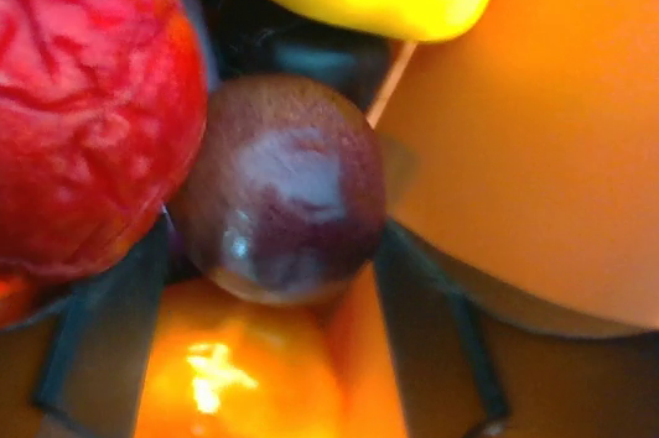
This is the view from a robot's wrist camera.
Would the red fruit at (21,66) need a longer hook than the dark plum at (286,180) to pull it in to the camera?
Answer: no
Would shifting the dark plum at (286,180) to the right, in the camera's view, reduce its clearance from the red fruit at (21,66)?
Answer: no
To get the red fruit at (21,66) out of the picture by the longest sideways route, do I slide it left or right?
Answer: right
